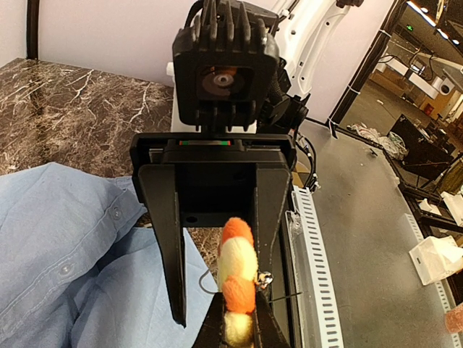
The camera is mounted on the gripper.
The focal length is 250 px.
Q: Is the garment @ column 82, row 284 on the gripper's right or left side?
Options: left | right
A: left
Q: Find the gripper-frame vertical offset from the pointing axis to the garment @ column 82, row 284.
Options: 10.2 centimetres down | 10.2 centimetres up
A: 10.2 centimetres down
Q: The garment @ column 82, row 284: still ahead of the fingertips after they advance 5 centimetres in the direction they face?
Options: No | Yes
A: Yes
